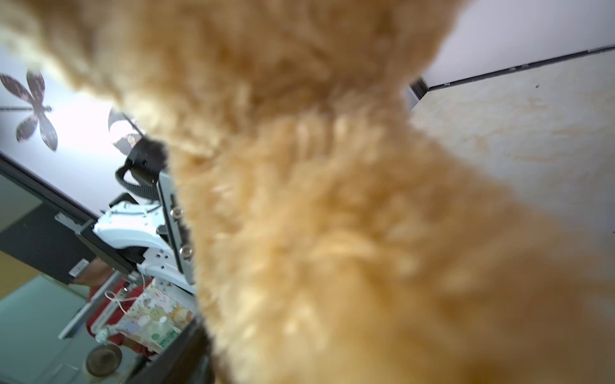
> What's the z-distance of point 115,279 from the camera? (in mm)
771mm.
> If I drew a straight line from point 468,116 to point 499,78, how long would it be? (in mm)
109mm.
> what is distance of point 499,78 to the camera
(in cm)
49.8cm.
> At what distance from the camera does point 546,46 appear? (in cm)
43.6cm.
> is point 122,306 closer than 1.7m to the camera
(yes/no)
Yes.
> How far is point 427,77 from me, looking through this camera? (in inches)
28.5in.
